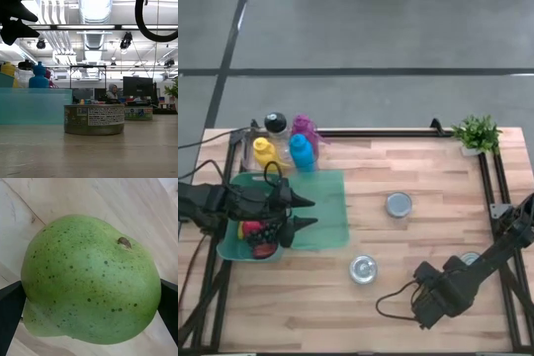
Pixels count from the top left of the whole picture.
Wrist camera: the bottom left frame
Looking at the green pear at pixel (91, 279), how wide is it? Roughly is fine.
8 cm.

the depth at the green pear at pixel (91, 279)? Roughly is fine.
8 cm.

